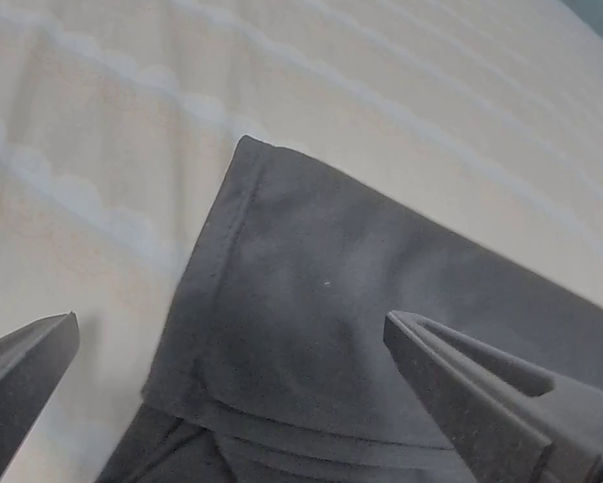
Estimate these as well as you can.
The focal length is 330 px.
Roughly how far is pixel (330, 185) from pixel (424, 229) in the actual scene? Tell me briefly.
approx 5.6 cm
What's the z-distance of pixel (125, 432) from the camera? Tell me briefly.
About 10.5 cm from the camera.
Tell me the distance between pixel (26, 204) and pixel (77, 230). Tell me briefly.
Around 2.7 cm, point to point.
